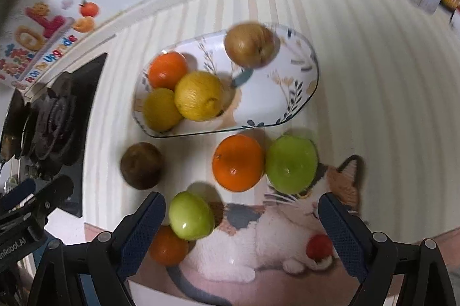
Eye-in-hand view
Operator: If the image were rotated by two quarter turns, would the small red tomato at (320, 245) sit on the right or left?
Robot: left
Operator: From the camera's view, can you rule out the orange at (237, 166) being to the right of the small red tomato at (320, 245)?
Robot: yes
